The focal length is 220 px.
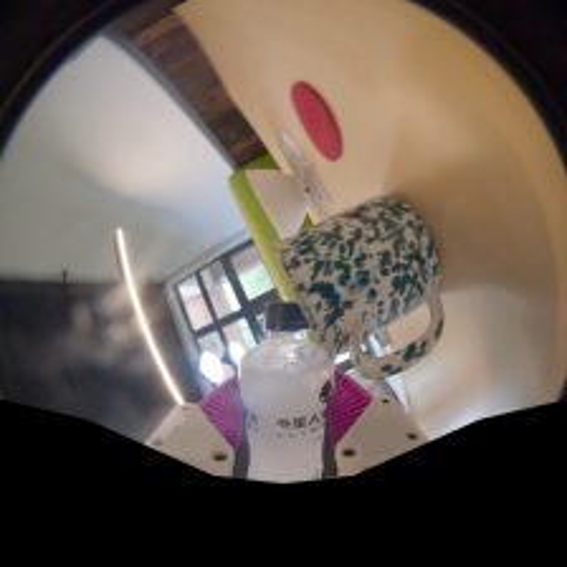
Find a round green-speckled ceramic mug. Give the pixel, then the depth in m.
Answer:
(363, 272), 0.128 m

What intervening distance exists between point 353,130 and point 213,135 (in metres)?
1.16

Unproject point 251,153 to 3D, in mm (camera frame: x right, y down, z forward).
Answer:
(-217, -846, 1263)

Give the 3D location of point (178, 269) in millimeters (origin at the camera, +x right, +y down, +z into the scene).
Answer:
(-1677, -200, 3205)

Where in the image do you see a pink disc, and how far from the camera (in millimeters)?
(317,112), 180 millimeters

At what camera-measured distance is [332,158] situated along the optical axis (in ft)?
0.75

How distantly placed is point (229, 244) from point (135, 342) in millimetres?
2013

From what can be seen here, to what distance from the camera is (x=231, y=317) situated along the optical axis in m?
3.27

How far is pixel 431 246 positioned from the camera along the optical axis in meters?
0.13

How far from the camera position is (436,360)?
20.8 cm

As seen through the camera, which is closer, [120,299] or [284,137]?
[284,137]

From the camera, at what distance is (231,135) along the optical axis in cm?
103.7

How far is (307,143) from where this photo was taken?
28.2 cm

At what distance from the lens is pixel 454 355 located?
0.16 metres

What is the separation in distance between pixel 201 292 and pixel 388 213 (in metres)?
3.59

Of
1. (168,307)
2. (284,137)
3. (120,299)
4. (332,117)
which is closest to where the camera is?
(332,117)

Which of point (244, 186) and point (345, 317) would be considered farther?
point (244, 186)

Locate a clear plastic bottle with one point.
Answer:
[287,406]

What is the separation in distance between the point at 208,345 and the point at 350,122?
3598mm

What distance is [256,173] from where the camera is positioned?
454 mm

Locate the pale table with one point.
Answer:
[456,127]
